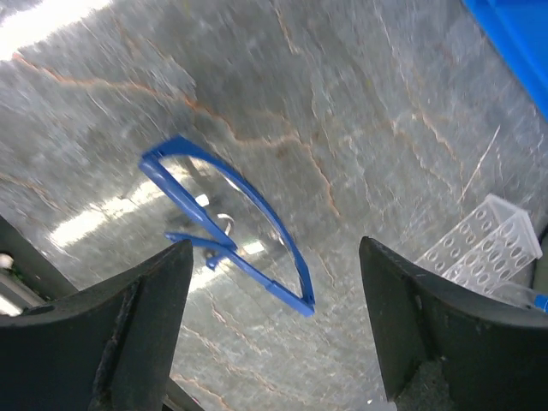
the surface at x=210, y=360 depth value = 28.7 cm
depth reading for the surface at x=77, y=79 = 16.4 cm
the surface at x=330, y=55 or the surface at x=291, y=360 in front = The surface at x=330, y=55
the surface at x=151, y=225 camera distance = 21.2 cm
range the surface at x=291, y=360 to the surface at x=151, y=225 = 19.8 cm
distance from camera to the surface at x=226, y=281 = 25.3 cm
